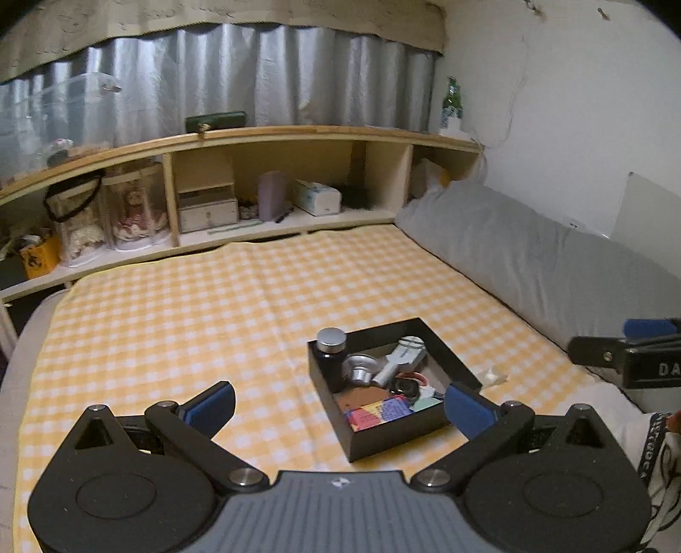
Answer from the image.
Q1. Find the distance between the point at (88, 442) and the camera. (in cm) Reply in plain English.
A1. Looks like 6.7 centimeters.

Q2. the depth at the point at (420, 354)? (in cm) Reply in plain English.
A2. Depth: 49.4 centimeters.

Q3. So how far away from us is the point at (284, 255) in this picture? (in cm) Reply in plain English.
A3. Around 77.2 centimeters.

Q4. Tell me the distance from the camera to the point at (480, 402). (in cm) Reply in plain English.
A4. 10.5 centimeters, roughly.

Q5. From where this photo was taken, how far away is the point at (171, 123)? (in cm) Reply in plain English.
A5. Estimated at 77.3 centimeters.

Q6. depth from camera for the point at (225, 147)
(in cm) Reply in plain English.
A6. 79.6 centimeters or so.

